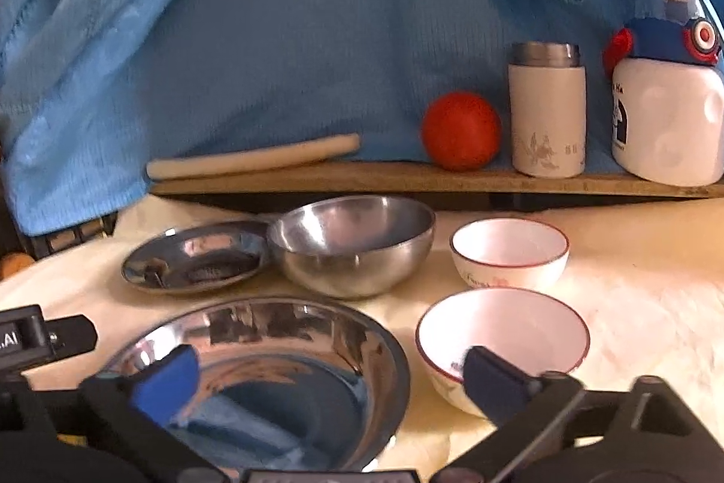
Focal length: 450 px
Q1. Judging by the image, how wide do you think the steel bowl at column 320, row 239 is?
A: 2.2 in
B: 9.1 in
C: 18.6 in
D: 4.5 in
A1. D

Q2. Let me know the depth of the white tumbler at column 546, row 74.
A: 3.2 in
B: 6.1 in
C: 11.7 in
D: 1.7 in
A2. C

Q3. The red ball at column 460, row 125 — depth?
A: 9.9 in
B: 13.9 in
C: 27.6 in
D: 19.6 in
A3. B

